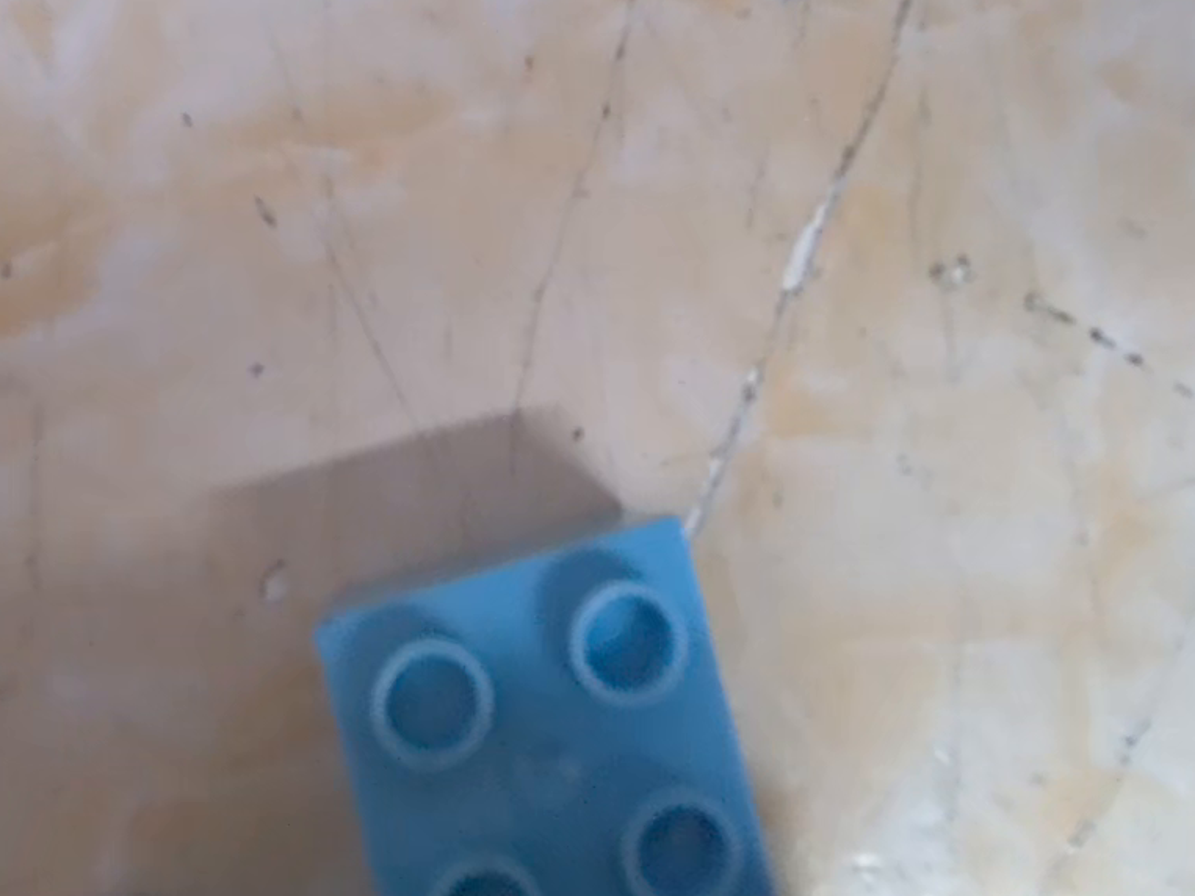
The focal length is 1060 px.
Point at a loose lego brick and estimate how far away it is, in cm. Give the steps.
Location: (544, 776)
Endpoints: (360, 820), (733, 726)
Apparent size = √((733 − 360)² + (820 − 726)²) = 385 px
Actual size ≈ 3.1 cm
Distance from the camera = focal length × actual size ÷ apparent size = 1060 × 3.1 ÷ 385 = 8.5 cm
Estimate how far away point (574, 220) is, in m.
0.108
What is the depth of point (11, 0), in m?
0.104
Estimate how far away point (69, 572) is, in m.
0.101
